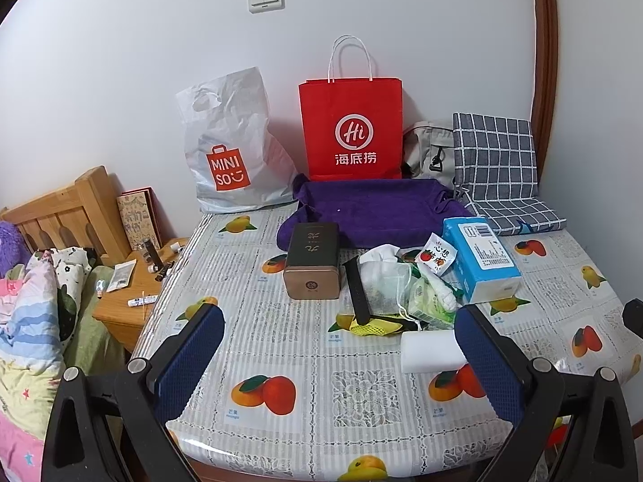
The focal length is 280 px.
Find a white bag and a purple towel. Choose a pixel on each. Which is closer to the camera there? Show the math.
White bag: at (241, 167), depth ≈ 54.2 cm
Purple towel: at (373, 212), depth ≈ 60.3 cm
Depths: 54.2 < 60.3
Answer: white bag
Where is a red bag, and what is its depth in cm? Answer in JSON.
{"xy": [350, 117], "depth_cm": 57.9}
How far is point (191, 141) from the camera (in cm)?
52.2
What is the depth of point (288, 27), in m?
0.550
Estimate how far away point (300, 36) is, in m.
0.566
